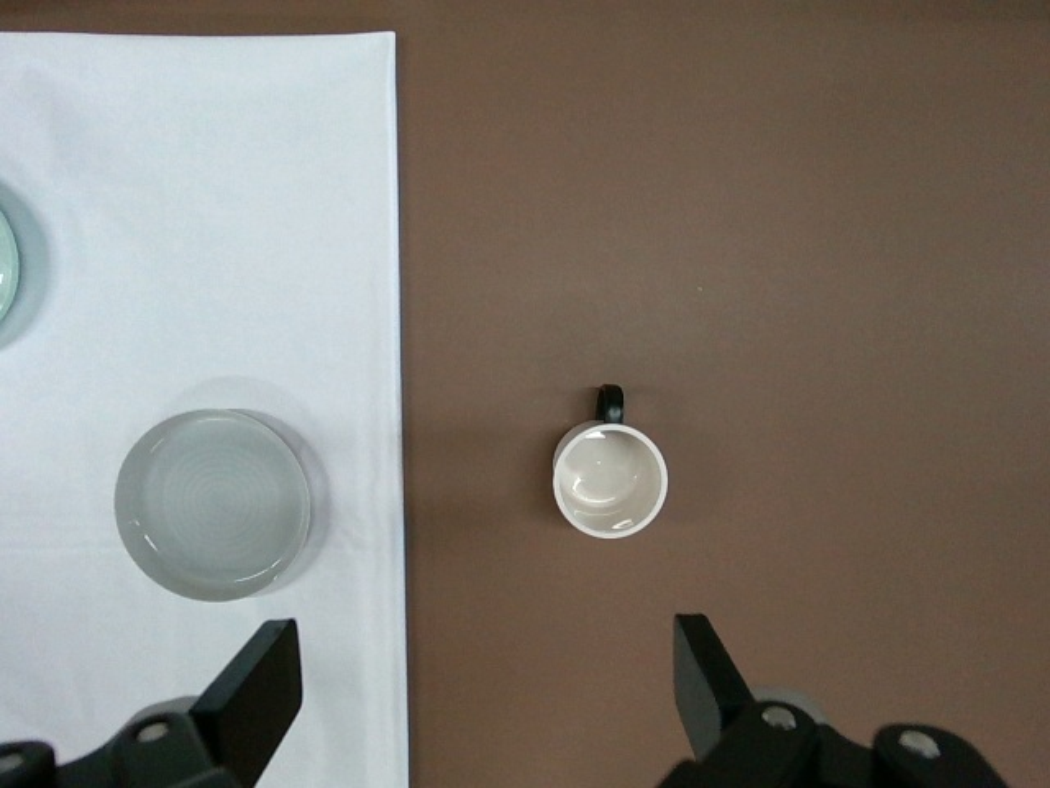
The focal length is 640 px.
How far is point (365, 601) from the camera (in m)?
0.613
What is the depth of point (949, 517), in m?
0.604
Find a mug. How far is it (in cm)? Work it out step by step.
Pixel: (611, 471)
Endpoints: (577, 428), (640, 530)
Apparent span = √((640 − 577)² + (530 − 428)²) = 120 px
Physical span ≈ 10.7 cm
Depth = focal length × physical span ÷ apparent span = 640 × 10.7 ÷ 120 = 57.1 cm
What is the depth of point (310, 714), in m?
0.620
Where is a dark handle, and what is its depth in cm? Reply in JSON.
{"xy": [611, 394], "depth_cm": 56.8}
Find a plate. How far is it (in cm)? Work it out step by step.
Pixel: (214, 491)
Endpoints: (115, 505), (309, 505)
Apparent span = 309 − 115 = 194 px
Physical span ≈ 18.5 cm
Depth = focal length × physical span ÷ apparent span = 640 × 18.5 ÷ 194 = 61.0 cm
